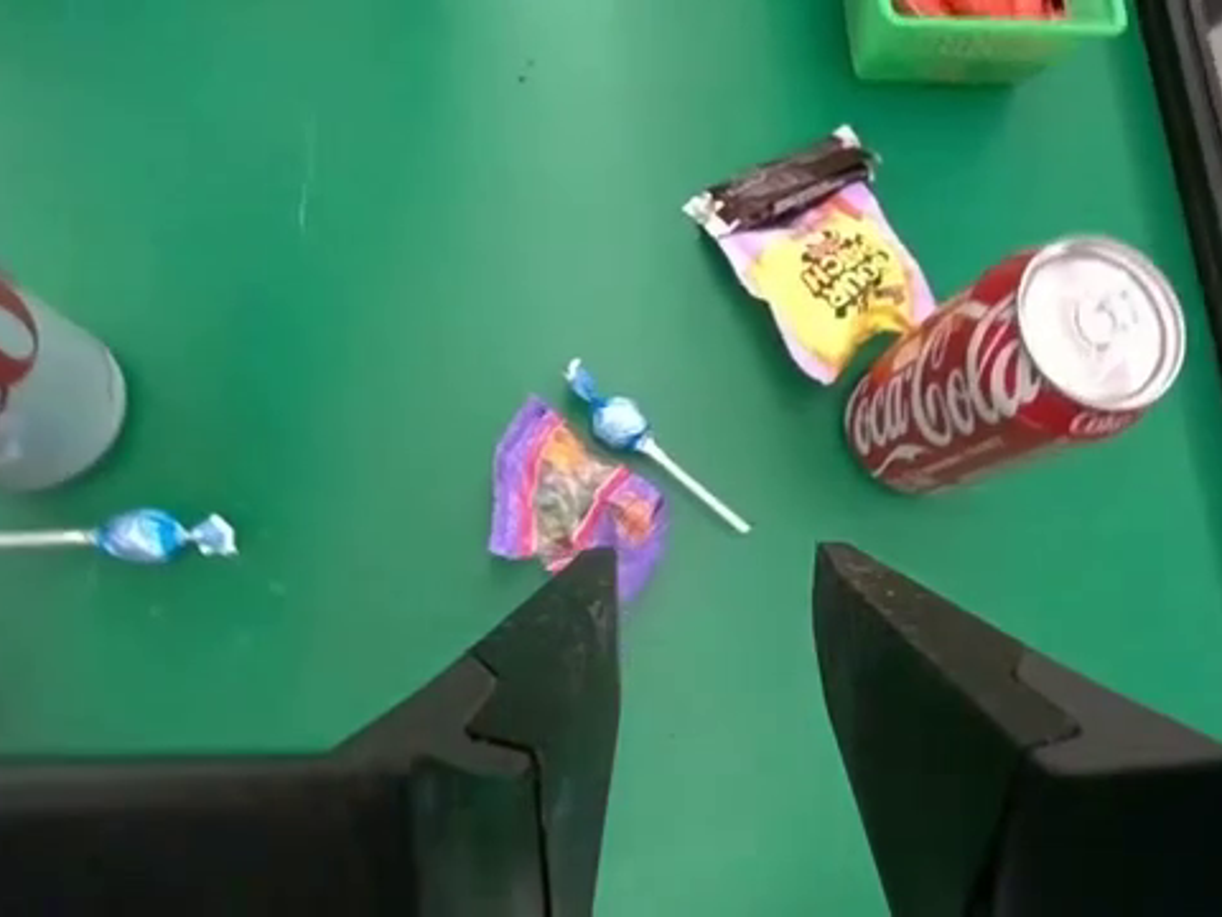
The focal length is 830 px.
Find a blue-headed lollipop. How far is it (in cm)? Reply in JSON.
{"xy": [143, 536], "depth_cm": 29.1}
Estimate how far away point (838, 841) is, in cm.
31.7
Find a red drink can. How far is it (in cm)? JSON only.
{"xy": [1037, 365], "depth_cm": 23.6}
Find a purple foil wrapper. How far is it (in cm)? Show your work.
Location: (574, 505)
Opposite edges: (494, 465), (662, 549)
Size in the image = sqrt((662 - 494)^2 + (549 - 465)^2) = 188 px
Actual size ≈ 7.4 cm
Distance from the camera = focal length * actual size / size in the image = 830 * 7.4 / 188 = 32.7 cm
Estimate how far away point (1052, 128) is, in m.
0.40
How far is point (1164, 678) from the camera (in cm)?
35.0
